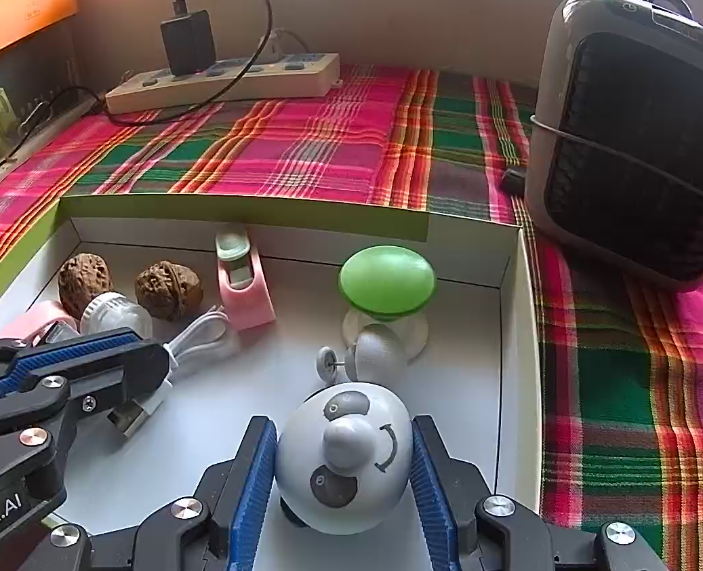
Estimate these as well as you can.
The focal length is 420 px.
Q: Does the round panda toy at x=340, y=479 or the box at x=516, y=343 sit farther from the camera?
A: box
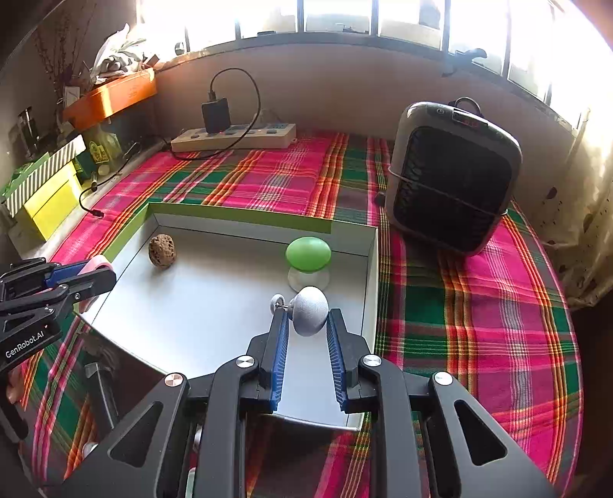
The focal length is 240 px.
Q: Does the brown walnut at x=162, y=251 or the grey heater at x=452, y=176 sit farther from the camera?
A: brown walnut
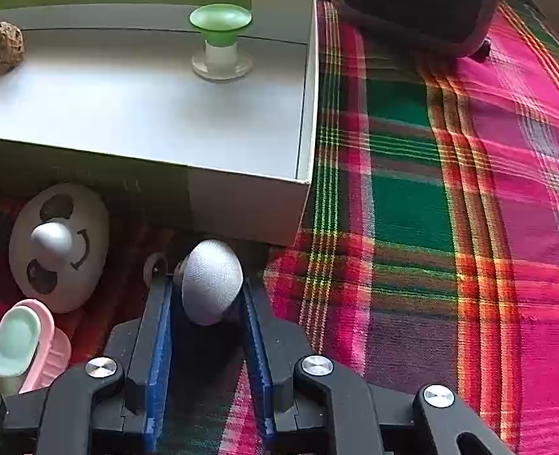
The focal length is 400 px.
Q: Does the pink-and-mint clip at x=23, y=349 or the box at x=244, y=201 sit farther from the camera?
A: box
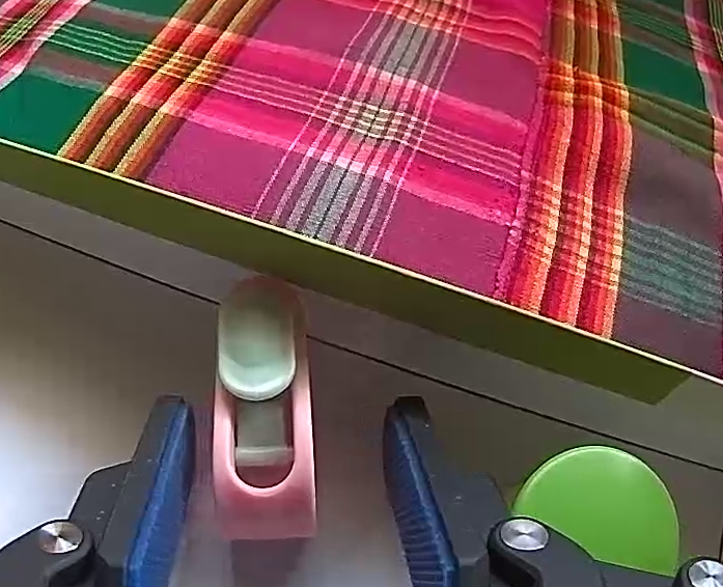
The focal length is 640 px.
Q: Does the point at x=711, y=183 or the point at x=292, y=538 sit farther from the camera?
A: point at x=711, y=183
